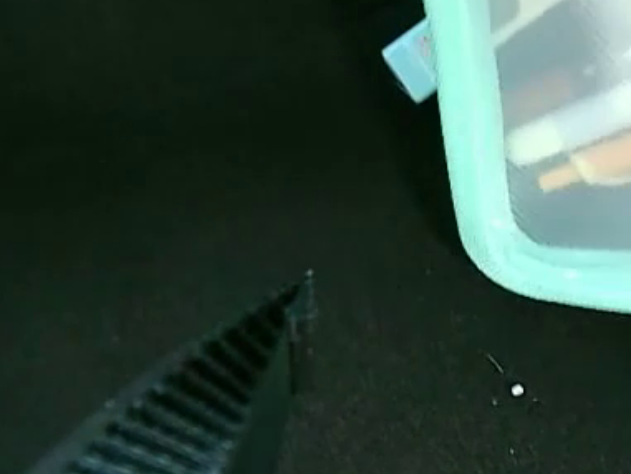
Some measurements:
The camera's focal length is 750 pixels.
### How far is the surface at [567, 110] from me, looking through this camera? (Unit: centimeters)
20.6 cm

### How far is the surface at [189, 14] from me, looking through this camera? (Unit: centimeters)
22.3 cm

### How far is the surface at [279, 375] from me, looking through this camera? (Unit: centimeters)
11.9 cm

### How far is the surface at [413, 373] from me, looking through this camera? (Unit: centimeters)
22.7 cm

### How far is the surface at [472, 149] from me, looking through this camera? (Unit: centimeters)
20.8 cm

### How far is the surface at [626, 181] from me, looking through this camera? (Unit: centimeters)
20.7 cm

